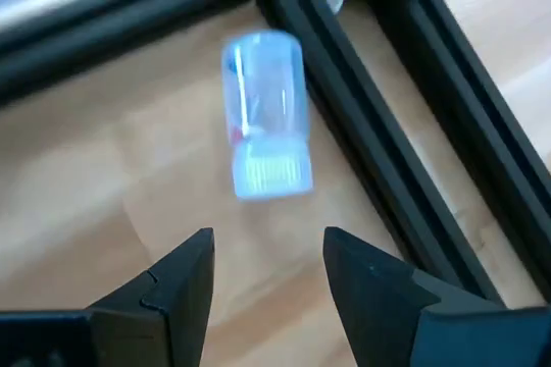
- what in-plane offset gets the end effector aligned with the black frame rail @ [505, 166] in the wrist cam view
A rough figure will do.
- 111 mm right, 10 mm up
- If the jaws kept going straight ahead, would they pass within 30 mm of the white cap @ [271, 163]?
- Yes
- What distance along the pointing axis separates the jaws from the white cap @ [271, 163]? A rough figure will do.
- 33 mm
